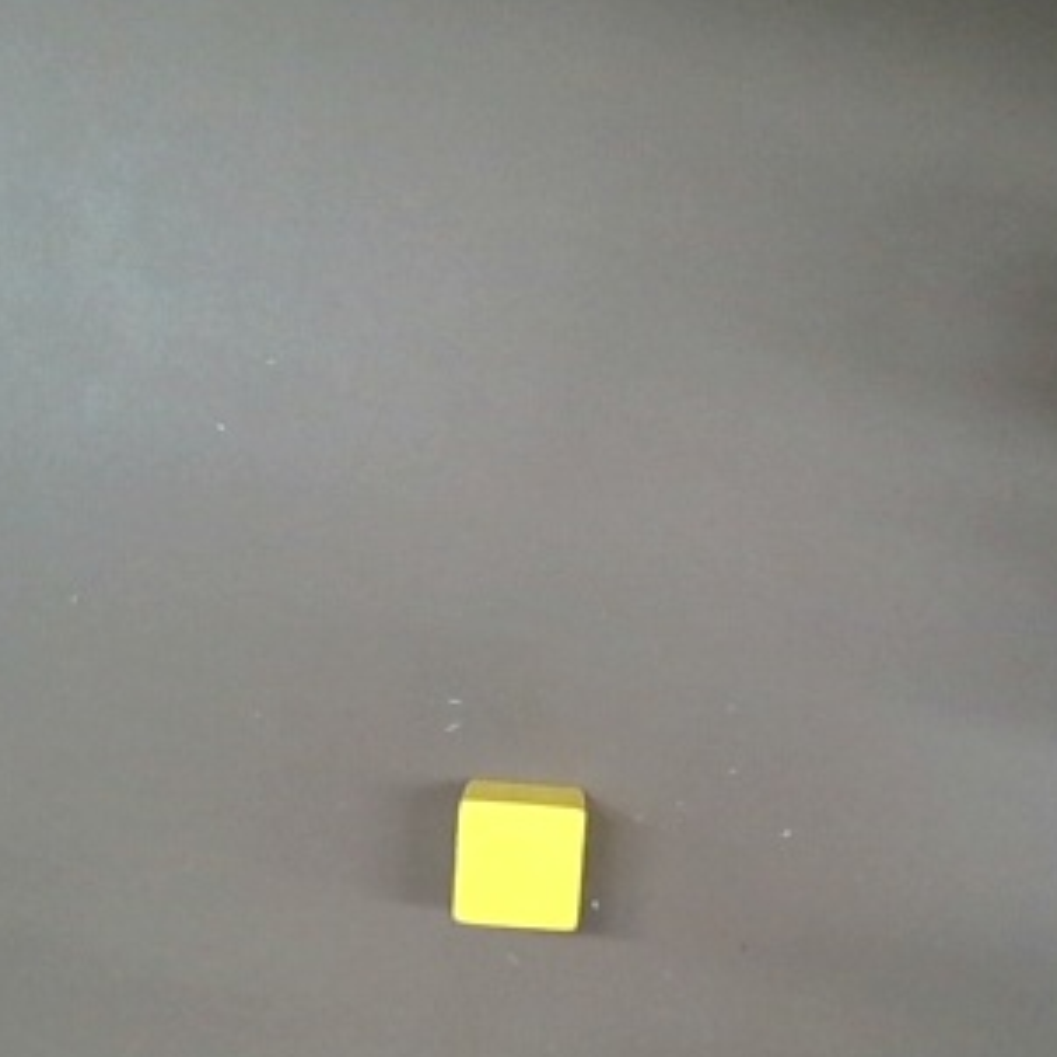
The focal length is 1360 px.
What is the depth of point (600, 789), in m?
0.580
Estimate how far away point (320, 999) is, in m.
0.594
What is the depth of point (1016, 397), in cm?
55.6
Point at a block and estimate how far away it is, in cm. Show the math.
Location: (519, 859)
Opposite edges: (451, 852), (591, 860)
Apparent span = sqrt((591 - 451)^2 + (860 - 852)^2) = 140 px
Real span ≈ 5.5 cm
Distance = focal length * real span / apparent span = 1360 * 5.5 / 140 = 53.4 cm
